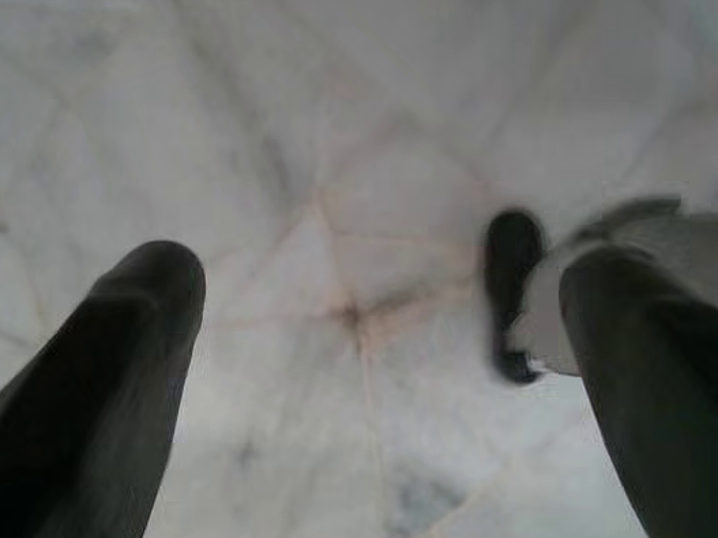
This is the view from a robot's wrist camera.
Query: I'd like the distance from the camera to the floor @ 312,98. A rough figure will do. Tell me briefly.
Result: Maybe 24 in.
Query: Depth to the spot at 36,70, please. A rough figure will do. Tell me briefly.
Result: I'd say 24 in.
Query: How far does the spot at 587,379 sit from the floor @ 312,98? A rough figure will do. Tell me briefly.
Result: approx 22 in
